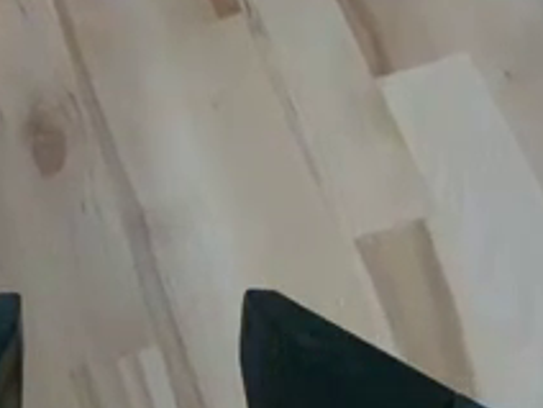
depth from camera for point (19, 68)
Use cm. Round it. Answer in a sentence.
It's roughly 40 cm from the lens.

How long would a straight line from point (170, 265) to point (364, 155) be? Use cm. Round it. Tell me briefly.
~10 cm

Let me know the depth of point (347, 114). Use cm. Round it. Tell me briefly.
Roughly 40 cm from the viewpoint.

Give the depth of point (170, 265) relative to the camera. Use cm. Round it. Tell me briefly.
Estimated at 37 cm.

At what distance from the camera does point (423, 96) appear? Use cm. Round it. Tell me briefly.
41 cm, roughly.

